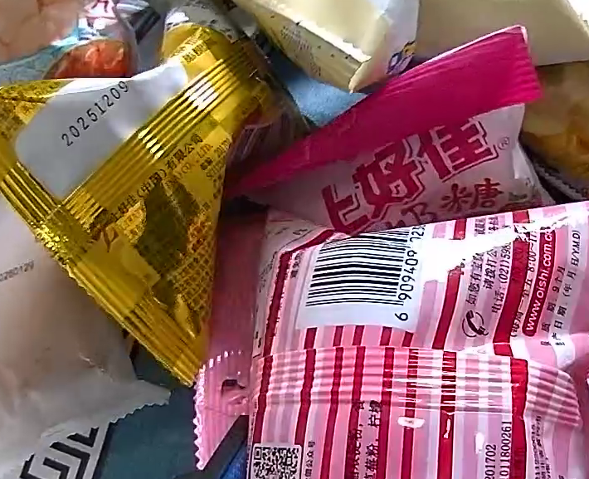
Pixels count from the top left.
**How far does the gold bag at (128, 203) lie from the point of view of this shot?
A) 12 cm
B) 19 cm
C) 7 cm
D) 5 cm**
A)

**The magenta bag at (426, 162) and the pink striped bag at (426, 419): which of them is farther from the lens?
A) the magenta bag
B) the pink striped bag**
A)

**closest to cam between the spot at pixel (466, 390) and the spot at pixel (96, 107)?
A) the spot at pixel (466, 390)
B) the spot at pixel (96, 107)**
A)

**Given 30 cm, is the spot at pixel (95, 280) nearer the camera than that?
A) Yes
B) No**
A)

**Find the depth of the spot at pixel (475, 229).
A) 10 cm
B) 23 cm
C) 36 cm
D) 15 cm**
A)

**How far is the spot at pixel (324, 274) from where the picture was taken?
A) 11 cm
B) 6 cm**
A)

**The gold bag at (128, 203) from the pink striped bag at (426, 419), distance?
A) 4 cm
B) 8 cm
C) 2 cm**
B)

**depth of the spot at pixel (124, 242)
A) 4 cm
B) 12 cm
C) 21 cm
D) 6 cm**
B)

